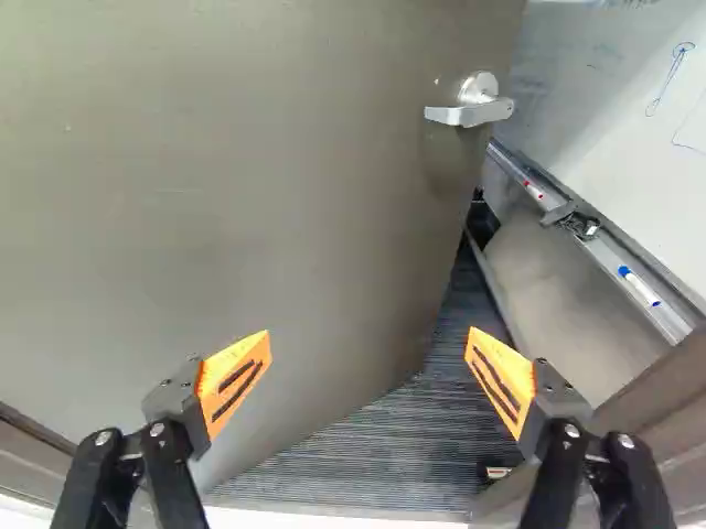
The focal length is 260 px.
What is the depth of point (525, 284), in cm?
129.0
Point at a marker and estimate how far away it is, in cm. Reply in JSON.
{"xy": [623, 270], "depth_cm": 61.6}
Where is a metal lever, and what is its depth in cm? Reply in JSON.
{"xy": [481, 107], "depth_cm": 41.3}
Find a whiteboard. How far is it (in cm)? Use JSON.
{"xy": [591, 66], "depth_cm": 75.7}
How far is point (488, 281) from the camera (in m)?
1.513
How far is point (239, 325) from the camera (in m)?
0.516
